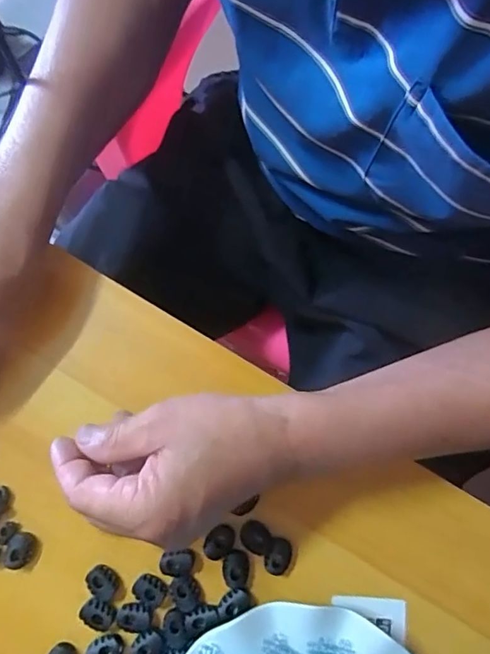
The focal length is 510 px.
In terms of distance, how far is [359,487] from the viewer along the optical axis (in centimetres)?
33.4

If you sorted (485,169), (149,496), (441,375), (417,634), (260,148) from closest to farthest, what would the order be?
(485,169), (149,496), (441,375), (417,634), (260,148)

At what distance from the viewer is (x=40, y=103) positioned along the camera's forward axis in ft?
1.09

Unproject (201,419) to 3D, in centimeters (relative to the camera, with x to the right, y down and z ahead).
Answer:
(-2.3, 4.9, 26.9)

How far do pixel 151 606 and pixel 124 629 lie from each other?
2.1 cm

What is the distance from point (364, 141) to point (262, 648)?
1.042ft

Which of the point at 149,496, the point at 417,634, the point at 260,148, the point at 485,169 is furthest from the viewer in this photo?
the point at 260,148

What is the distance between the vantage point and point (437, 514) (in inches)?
13.44

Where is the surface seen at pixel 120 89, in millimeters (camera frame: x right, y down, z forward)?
(-87, -168, 354)

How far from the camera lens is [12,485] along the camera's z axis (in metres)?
0.36

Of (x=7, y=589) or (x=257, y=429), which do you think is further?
(x=7, y=589)

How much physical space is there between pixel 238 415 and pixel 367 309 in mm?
201

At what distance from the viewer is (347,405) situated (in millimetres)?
272

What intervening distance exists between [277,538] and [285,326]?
0.25 meters

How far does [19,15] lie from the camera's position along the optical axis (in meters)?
0.76

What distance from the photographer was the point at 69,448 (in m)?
0.29

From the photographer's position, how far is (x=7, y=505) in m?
0.35

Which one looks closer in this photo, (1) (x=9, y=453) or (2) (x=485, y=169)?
(2) (x=485, y=169)

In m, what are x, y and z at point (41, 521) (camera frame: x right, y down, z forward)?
(-0.137, 0.131, 0.351)

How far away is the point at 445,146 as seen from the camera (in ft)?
0.78

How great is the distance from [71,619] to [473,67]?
38.9 cm

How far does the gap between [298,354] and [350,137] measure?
249 millimetres

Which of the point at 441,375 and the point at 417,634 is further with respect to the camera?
the point at 417,634
